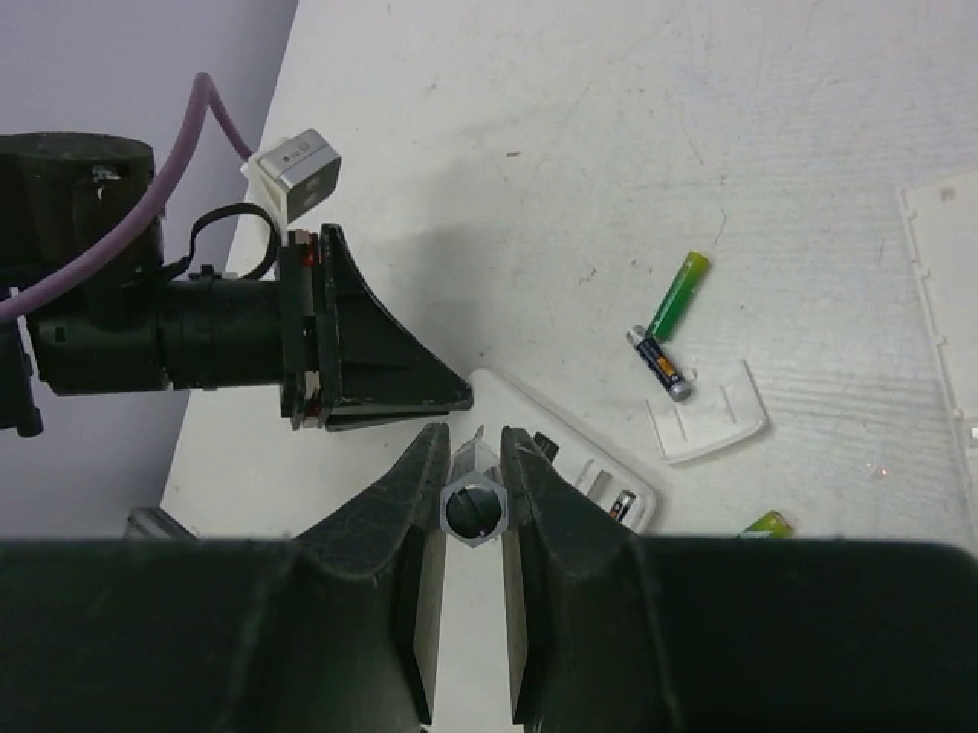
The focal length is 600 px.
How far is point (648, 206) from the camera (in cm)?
31.0
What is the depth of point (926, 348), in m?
0.216
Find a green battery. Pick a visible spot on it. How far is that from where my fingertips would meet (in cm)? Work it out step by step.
Where the fingertips would meet: pixel (473, 440), depth ≈ 14.9 cm
Green battery: pixel (694, 268), depth ≈ 27.6 cm
Forward = object depth − fingertip depth = 27.6 − 14.9 = 12.7 cm
Right of the fingertips ≈ 9.9 cm
Down from the fingertips ≈ -6.3 cm
Total distance = √(forward² + right² + down²) = √(12.7² + 9.9² + (-6.3)²) = 17.3 cm
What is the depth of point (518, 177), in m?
0.379
